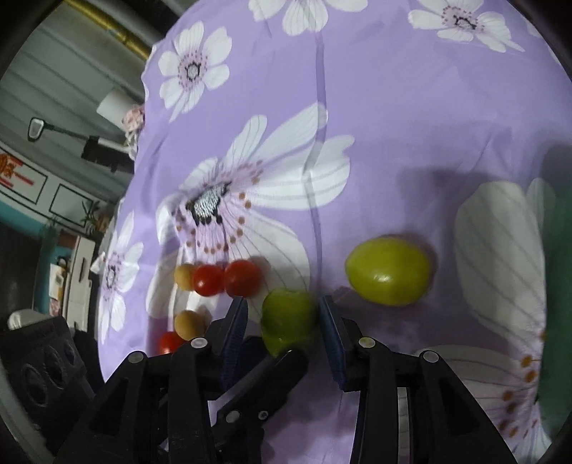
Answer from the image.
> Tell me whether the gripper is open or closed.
The gripper is partly open, with a gap between its fingers.
> Which is farther away in this picture, the dark green fruit @ [288, 319] or the point at [169, 255]?
the point at [169, 255]
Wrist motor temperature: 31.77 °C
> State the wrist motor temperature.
31.77 °C
> Give me the range from the camera to the point at [222, 91]. (in cm) A rough figure will do.
approximately 33 centimetres
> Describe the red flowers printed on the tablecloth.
The large flowers printed on the cloth are white with dark centers, not red.
> the yellow-green fruit @ [390, 271] vs the point at [236, 207], which is further away
the point at [236, 207]
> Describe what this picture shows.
Black gripper fingers reach around a green fruit on a purple flowered cloth, with a yellow fruit and several small red and brownish round items nearby.
> i need the depth for the point at [355, 387]
(in cm) A rough figure will do.
approximately 6 centimetres
